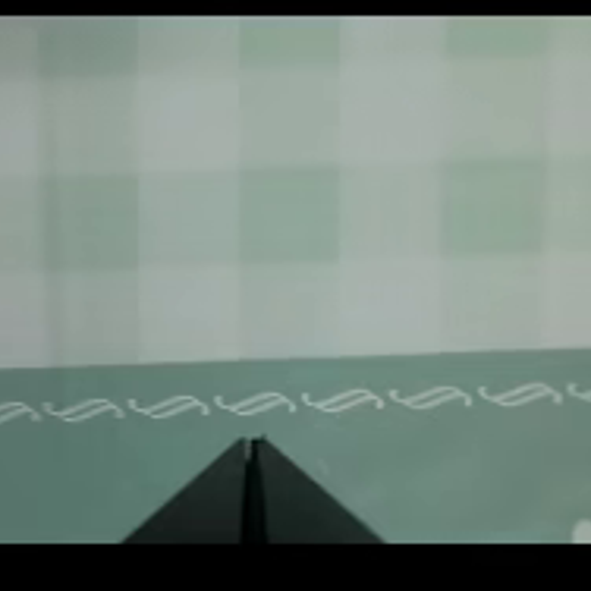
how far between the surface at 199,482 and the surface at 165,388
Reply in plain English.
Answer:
The Euclidean distance from the surface at 199,482 to the surface at 165,388 measures 16.9 centimeters.
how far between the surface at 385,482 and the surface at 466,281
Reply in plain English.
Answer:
The Euclidean distance from the surface at 385,482 to the surface at 466,281 measures 9.8 centimeters.
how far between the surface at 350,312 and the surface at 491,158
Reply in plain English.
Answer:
The Euclidean distance from the surface at 350,312 to the surface at 491,158 measures 8.8 centimeters.
